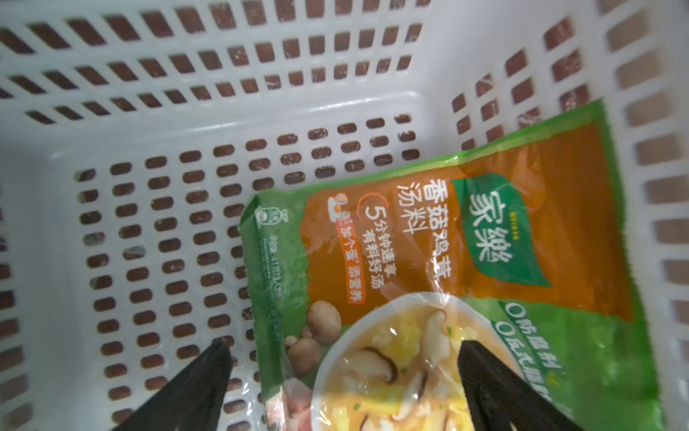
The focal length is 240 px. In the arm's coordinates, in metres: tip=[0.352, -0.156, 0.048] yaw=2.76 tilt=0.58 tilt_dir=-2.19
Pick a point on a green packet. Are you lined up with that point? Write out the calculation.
Green packet: at (407, 261)
Where the gripper would land: (341, 343)
Gap right in the image ≈ 0.028 m
Gap up in the image ≈ 0.032 m
Image right, in the arm's axes = (cos(yaw), sin(yaw)) = (cos(2.76), sin(2.76)) = (-0.928, 0.372)
Image up, in the arm's axes = (-sin(yaw), cos(yaw)) = (-0.372, -0.928)
Move = gap right × image right + gap up × image up = 0.028 × (-0.928, 0.372) + 0.032 × (-0.372, -0.928) = (-0.038, -0.019) m
Target = tip + move = (0.352, -0.156) + (-0.038, -0.019) = (0.314, -0.175) m
Length of the move = √((-0.038)² + (-0.019)²) = 0.042 m
Lined up (within 0.02 m)? 0.042 ≥ 0.02, so no
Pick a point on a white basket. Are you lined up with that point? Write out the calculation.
White basket: at (474, 68)
Where the gripper would land: (341, 343)
Gap right in the image ≈ 0.056 m
Gap up in the image ≈ 0.110 m
Image right, in the arm's axes = (cos(yaw), sin(yaw)) = (cos(2.76), sin(2.76)) = (-0.928, 0.372)
Image up, in the arm's axes = (-sin(yaw), cos(yaw)) = (-0.372, -0.928)
Move = gap right × image right + gap up × image up = 0.056 × (-0.928, 0.372) + 0.110 × (-0.372, -0.928) = (-0.093, -0.081) m
Target = tip + move = (0.352, -0.156) + (-0.093, -0.081) = (0.259, -0.237) m
Length of the move = √((-0.093)² + (-0.081)²) = 0.123 m
Lined up (within 0.02 m)? 0.123 ≥ 0.02, so no
